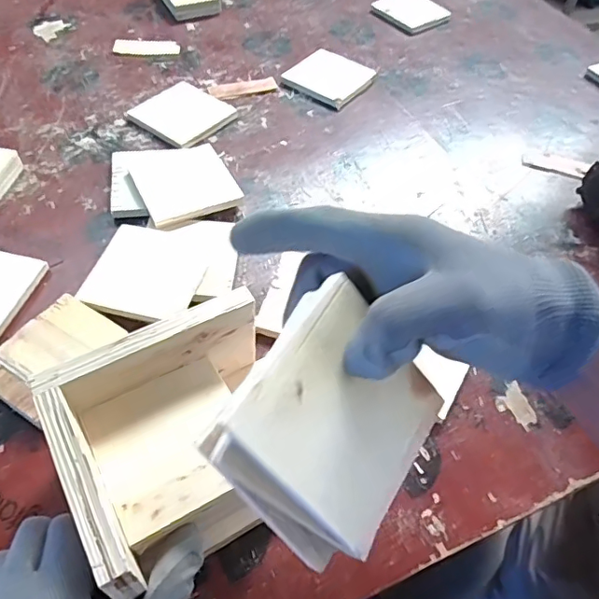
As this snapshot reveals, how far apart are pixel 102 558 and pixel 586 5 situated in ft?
8.191

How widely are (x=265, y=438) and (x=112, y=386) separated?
0.153m

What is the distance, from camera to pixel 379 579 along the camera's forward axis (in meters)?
0.336

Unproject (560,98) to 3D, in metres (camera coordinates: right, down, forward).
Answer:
(0.337, -0.260, 0.681)

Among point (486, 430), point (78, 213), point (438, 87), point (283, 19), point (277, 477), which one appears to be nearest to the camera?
point (277, 477)

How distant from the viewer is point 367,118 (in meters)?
0.631

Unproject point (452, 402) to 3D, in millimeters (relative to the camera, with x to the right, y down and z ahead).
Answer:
(119, 80, 409)

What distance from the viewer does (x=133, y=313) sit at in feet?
1.417

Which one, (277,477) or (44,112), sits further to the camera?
(44,112)

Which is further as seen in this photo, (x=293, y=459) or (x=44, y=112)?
(x=44, y=112)

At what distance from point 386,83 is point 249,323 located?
44.8 cm

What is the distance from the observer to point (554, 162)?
0.601 m

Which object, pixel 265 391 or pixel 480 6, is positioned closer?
pixel 265 391

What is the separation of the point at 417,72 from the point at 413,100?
0.062 metres

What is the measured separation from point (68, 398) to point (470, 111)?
574mm

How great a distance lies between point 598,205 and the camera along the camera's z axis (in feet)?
1.754

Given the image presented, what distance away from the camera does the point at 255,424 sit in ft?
0.690

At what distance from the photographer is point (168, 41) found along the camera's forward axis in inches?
27.66

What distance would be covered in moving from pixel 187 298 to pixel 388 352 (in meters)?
0.262

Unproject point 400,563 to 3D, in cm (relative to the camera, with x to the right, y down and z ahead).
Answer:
(6.6, 17.1, 34.2)

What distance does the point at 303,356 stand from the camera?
22.9cm

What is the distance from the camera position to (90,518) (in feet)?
0.851

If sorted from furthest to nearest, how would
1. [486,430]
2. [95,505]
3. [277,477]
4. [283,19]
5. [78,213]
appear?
[283,19] → [78,213] → [486,430] → [95,505] → [277,477]
